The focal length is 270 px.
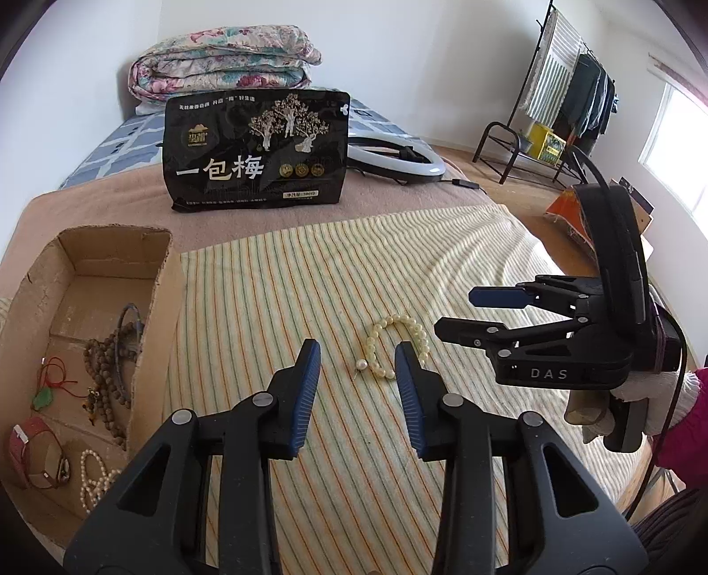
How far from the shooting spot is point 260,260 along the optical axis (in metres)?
0.262

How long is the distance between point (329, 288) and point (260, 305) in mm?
67

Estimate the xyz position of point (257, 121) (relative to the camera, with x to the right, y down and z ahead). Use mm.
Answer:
(-116, -187, 271)

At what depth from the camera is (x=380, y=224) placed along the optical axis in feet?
1.135

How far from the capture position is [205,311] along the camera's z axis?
0.210m

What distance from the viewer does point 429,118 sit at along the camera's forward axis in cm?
163.5

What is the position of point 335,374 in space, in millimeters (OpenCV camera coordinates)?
(-15, 73, 199)

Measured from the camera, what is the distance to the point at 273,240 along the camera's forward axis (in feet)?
0.930

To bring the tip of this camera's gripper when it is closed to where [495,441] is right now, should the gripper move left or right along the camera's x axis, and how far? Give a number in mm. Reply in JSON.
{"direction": "right", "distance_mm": 41}

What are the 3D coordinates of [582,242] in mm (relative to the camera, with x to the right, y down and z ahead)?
(1397, -224, 1234)

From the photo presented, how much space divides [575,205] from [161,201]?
181.9 centimetres

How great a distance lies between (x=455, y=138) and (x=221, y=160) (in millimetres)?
2036

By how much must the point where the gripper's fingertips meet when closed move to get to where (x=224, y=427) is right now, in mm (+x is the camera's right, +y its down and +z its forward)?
(-40, 11, -63)

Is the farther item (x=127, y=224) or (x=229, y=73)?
(x=229, y=73)

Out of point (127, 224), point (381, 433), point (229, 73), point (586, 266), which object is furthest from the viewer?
point (586, 266)

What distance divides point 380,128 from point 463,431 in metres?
0.868

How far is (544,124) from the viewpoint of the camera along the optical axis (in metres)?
1.459

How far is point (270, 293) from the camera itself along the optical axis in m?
0.240

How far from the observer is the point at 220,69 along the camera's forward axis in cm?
67.4

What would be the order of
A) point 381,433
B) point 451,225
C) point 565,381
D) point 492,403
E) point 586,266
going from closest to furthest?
point 565,381 → point 381,433 → point 492,403 → point 451,225 → point 586,266

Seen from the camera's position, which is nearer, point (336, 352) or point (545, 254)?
point (336, 352)

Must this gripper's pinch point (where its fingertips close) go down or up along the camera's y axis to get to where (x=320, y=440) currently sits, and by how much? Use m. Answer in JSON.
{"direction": "down", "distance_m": 0.076}

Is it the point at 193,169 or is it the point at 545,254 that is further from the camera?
the point at 545,254

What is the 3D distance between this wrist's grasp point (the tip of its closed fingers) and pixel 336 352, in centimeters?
8.6

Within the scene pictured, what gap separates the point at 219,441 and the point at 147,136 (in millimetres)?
794

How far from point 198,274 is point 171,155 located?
0.157 m

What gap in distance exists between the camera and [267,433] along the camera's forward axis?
0.067 metres
